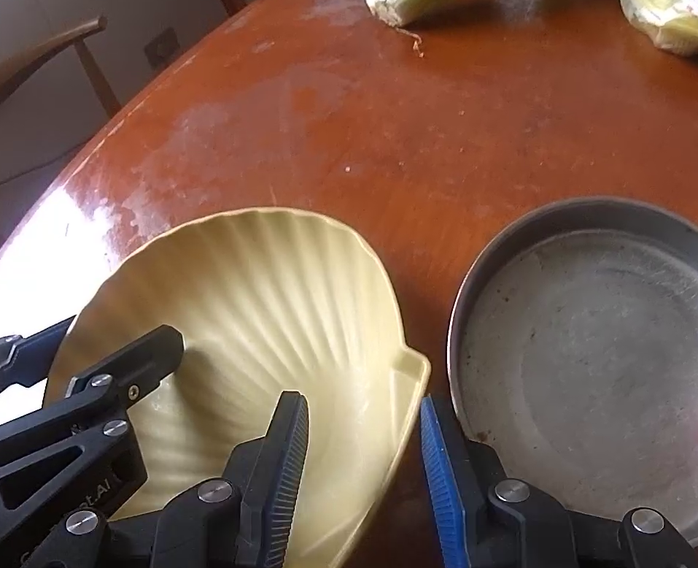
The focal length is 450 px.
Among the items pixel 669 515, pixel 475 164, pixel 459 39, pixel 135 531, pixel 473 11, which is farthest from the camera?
pixel 473 11

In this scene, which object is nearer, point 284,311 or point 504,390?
point 504,390

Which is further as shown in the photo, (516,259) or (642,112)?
(642,112)

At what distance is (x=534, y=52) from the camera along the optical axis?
0.266 metres

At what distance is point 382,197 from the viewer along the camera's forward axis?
20.9 cm

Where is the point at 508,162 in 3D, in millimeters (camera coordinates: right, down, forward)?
(79, -61, 210)

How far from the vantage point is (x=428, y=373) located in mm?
129

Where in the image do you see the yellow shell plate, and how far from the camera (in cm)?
[258,315], 17.4 cm

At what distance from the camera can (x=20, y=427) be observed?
9.3 centimetres

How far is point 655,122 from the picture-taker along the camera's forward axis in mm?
216

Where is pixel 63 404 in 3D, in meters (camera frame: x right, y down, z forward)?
(-0.082, 0.034, 0.106)

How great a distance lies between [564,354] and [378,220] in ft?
0.326

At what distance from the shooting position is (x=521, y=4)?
1.037ft

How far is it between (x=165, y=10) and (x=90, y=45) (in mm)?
260

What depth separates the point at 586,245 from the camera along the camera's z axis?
6.66 inches

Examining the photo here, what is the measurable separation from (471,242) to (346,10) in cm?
27.3

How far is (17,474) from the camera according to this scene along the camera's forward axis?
0.256 feet

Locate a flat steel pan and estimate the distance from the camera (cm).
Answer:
[616, 366], 14.5 cm

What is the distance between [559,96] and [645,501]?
8.94 inches
